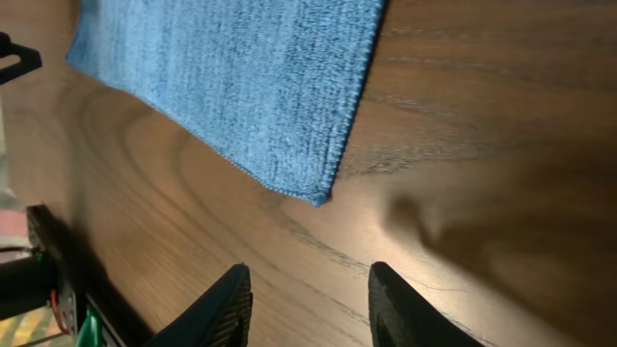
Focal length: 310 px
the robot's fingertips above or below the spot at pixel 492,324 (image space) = above
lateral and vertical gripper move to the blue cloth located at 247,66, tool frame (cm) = 3 left / 5 up
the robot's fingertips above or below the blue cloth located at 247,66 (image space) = below
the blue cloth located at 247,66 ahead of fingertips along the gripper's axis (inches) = 4
